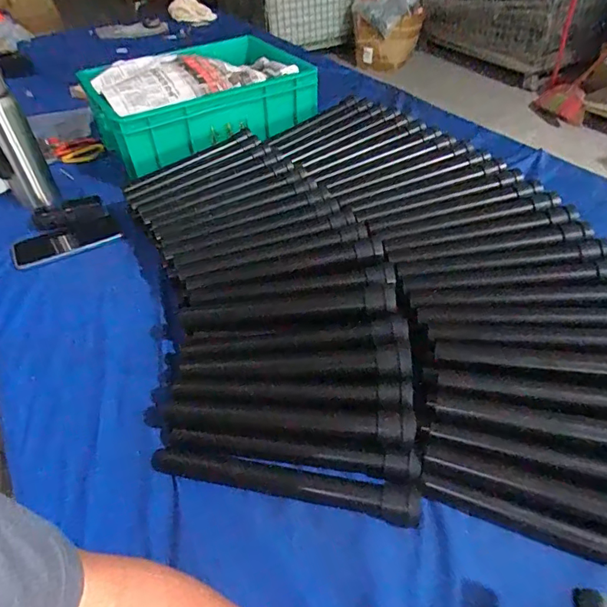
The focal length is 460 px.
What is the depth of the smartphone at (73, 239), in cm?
75.6
